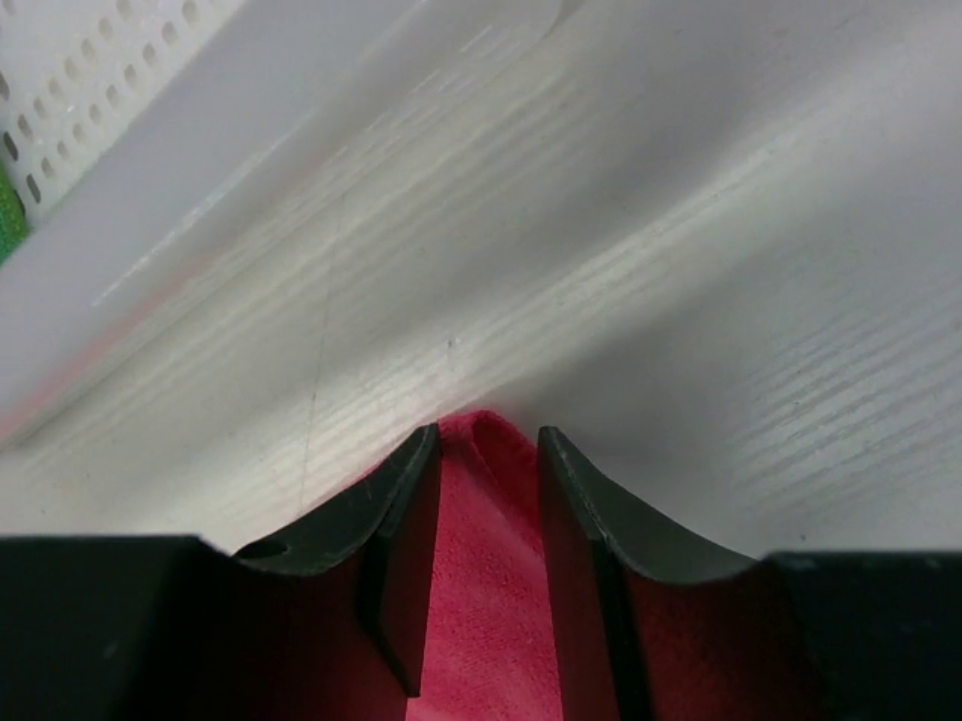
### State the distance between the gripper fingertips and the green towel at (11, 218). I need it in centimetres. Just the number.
17.3

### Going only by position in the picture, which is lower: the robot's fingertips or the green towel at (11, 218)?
the robot's fingertips

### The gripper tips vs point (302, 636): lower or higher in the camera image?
higher

